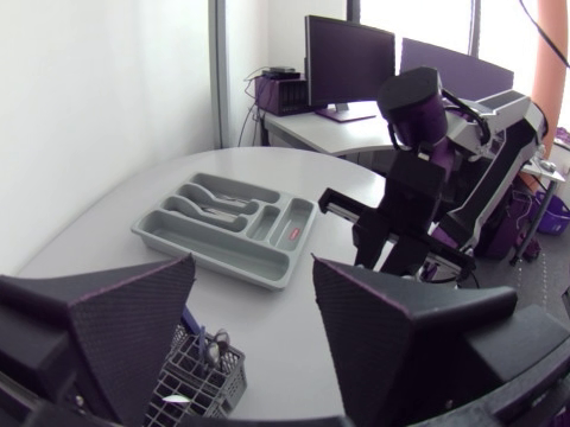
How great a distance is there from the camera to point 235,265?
53.5 centimetres

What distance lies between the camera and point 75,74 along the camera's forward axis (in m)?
0.496

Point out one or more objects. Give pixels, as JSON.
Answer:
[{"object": "drawer organizer", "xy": [282, 242]}]

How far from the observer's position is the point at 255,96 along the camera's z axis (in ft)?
4.726

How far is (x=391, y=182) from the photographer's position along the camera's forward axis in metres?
0.195

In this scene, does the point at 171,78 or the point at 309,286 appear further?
the point at 171,78

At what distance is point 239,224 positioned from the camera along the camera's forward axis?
603mm

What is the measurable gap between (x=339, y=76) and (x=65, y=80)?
118.7 cm

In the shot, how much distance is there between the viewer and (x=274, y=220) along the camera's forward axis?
642mm

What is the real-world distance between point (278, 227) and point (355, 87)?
42.34 inches

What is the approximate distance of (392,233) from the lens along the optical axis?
0.226 meters

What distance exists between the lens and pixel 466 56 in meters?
1.279

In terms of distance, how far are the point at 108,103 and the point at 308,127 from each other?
900mm

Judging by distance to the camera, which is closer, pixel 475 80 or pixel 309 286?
pixel 309 286

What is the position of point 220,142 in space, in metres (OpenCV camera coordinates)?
(-0.257, -0.281, 1.025)

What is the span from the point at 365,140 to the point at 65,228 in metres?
1.207

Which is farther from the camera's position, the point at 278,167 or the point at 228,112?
the point at 228,112

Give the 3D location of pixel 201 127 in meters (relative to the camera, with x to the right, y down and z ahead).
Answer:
(-0.414, -0.426, 1.242)
